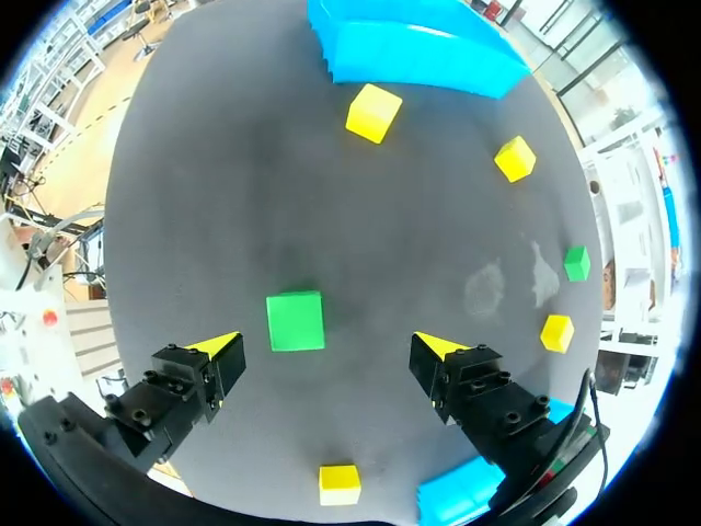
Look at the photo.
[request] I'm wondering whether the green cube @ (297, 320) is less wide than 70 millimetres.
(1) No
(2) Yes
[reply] 2
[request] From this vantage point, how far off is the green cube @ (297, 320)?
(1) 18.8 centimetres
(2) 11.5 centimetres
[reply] 2
